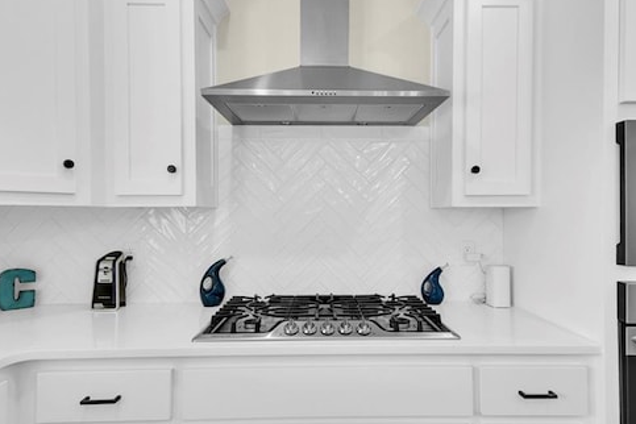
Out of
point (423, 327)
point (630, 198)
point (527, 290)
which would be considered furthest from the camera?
point (527, 290)

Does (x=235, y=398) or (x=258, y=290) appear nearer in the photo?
(x=235, y=398)

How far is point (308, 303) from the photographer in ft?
6.73

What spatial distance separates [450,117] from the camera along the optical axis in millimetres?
1892

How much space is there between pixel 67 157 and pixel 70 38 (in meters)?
0.44

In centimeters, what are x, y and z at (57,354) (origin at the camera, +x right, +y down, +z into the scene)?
(-81, 44, 147)

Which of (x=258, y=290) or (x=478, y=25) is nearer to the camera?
(x=478, y=25)

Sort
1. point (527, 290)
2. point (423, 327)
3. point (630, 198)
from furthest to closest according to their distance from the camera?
1. point (527, 290)
2. point (423, 327)
3. point (630, 198)

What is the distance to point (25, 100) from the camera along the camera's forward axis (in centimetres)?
170

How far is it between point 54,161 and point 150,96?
1.41 ft

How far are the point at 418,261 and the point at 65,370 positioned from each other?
4.95 ft

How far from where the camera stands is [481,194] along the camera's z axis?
6.11ft

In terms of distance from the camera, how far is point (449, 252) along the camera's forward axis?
225 centimetres

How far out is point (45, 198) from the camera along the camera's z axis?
1752mm

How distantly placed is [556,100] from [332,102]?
2.76 ft

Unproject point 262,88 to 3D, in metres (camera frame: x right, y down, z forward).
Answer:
(-0.20, -0.45, 1.73)

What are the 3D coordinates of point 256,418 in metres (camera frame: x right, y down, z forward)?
(-0.20, 0.66, 1.49)

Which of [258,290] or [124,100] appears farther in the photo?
[258,290]

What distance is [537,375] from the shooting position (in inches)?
58.3

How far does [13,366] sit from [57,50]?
1.11 meters

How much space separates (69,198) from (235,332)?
2.71 ft

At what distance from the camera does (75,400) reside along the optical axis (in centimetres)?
148

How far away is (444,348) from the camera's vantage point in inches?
58.7
